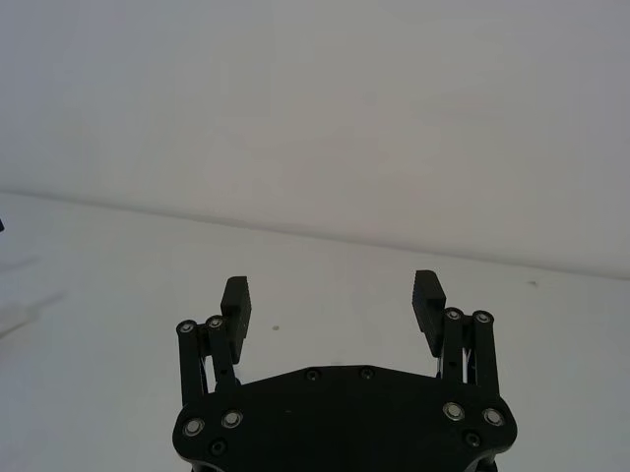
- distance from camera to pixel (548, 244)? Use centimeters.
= 50
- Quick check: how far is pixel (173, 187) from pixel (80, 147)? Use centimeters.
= 16
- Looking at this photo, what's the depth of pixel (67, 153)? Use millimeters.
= 612
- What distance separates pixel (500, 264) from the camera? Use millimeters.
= 506
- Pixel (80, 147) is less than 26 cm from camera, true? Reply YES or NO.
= NO
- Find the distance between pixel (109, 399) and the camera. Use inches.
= 12
